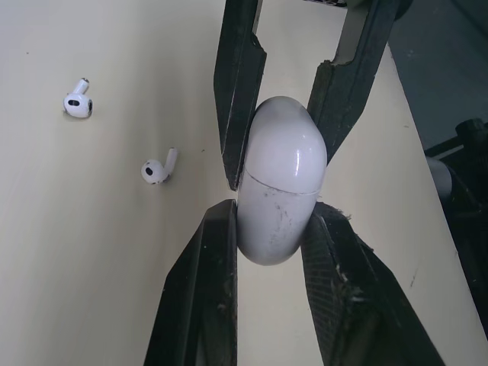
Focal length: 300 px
Please estimate the real-world length of the glossy white pill-shaped earbud case, taking its longest visible dimension. roughly 47 millimeters
I need the width of the glossy white pill-shaped earbud case. roughly 21 millimeters
